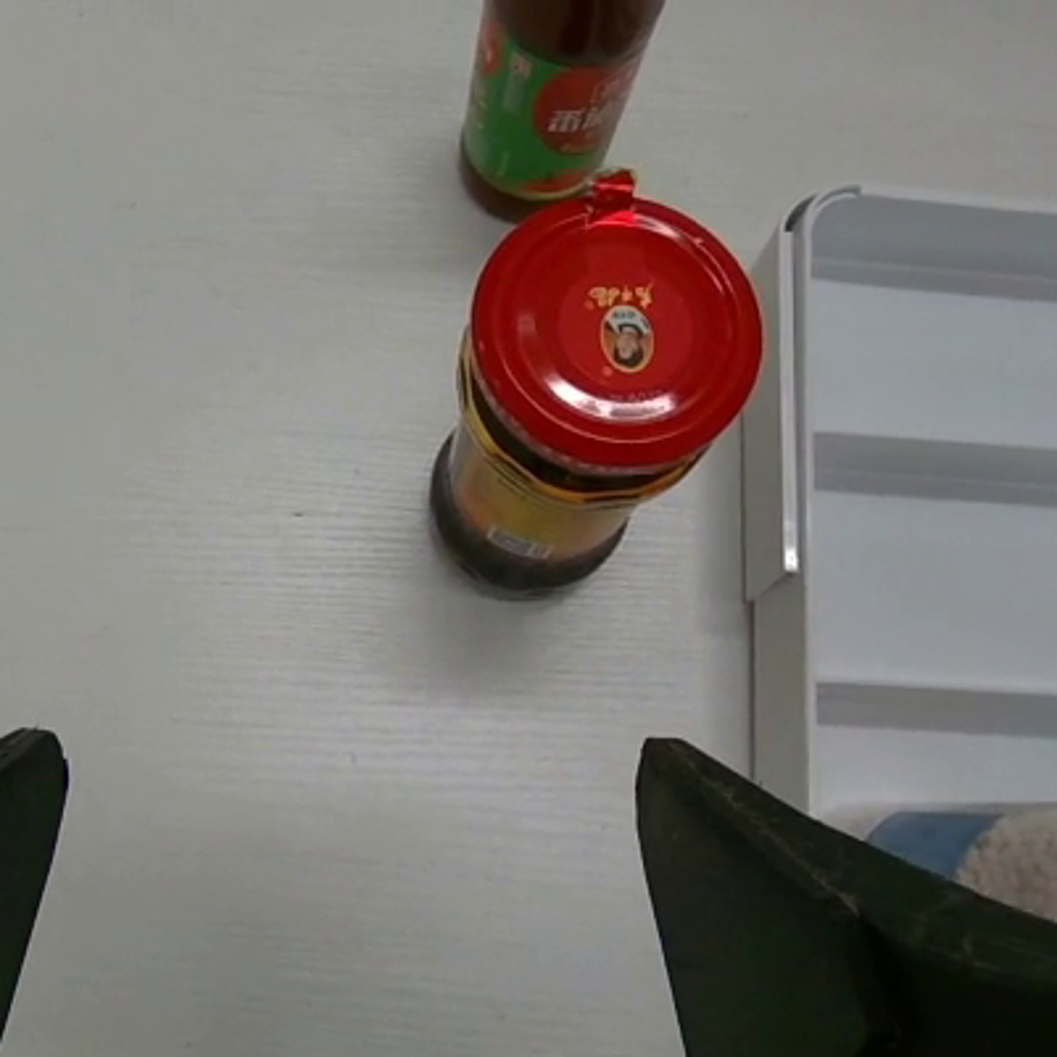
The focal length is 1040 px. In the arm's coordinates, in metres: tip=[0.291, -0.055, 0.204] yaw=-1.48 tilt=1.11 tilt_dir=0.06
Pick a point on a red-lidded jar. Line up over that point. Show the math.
Red-lidded jar: pixel (615, 341)
Going straight down, the gripper lands at: (329, 826)
Offset right in the image ≈ 0.059 m
Offset up in the image ≈ 0.098 m
Image right, in the arm's axes = (cos(yaw), sin(yaw)) = (cos(-1.48), sin(-1.48)) = (0.091, -0.996)
Image up, in the arm's axes = (-sin(yaw), cos(yaw)) = (0.996, 0.091)
Move = offset right × image right + offset up × image up = 0.059 × (0.091, -0.996) + 0.098 × (0.996, 0.091) = (0.103, -0.050) m
New position = tip + move = (0.291, -0.055) + (0.103, -0.050) = (0.394, -0.105) m
Length of the move = √(0.103² + (-0.050)²) = 0.114 m
Lined up before moving (within 0.02 m)? 0.114 ≥ 0.02, so no
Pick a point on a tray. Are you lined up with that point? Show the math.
Tray: pixel (995, 423)
Going straight down, the gripper lands at: (329, 826)
Offset right in the image ≈ 0.234 m
Offset up in the image ≈ 0.140 m
Image right, in the arm's axes = (cos(yaw), sin(yaw)) = (cos(-1.48), sin(-1.48)) = (0.091, -0.996)
Image up, in the arm's axes = (-sin(yaw), cos(yaw)) = (0.996, 0.091)
Move = offset right × image right + offset up × image up = 0.234 × (0.091, -0.996) + 0.140 × (0.996, 0.091) = (0.161, -0.220) m
New position = tip + move = (0.291, -0.055) + (0.161, -0.220) = (0.452, -0.275) m
Length of the move = √(0.161² + (-0.220)²) = 0.273 m
Lined up (within 0.02 m)? 0.273 ≥ 0.02, so no
